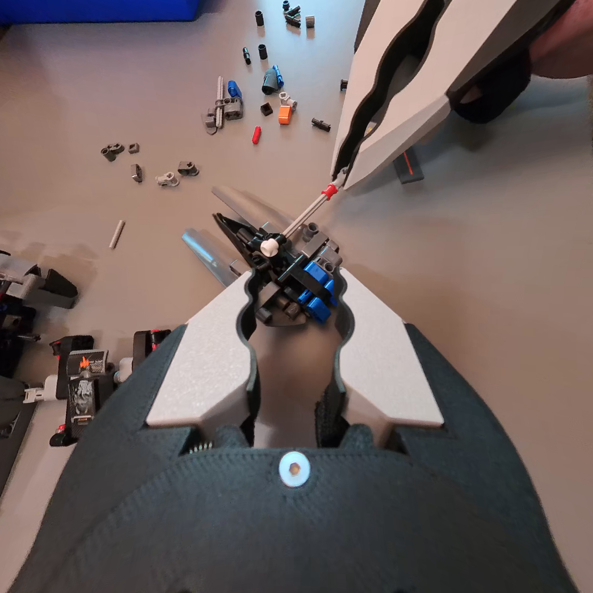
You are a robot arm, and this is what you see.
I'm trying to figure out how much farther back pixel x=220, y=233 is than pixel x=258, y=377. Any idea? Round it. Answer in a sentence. Measured from the camera, pixel x=220, y=233 sits behind pixel x=258, y=377 by 11 centimetres.
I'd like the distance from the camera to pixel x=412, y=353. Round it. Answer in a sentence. The distance between the lens and pixel x=412, y=353 is 8 centimetres.
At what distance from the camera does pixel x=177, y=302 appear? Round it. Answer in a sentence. Pixel x=177, y=302 sits 18 centimetres from the camera.
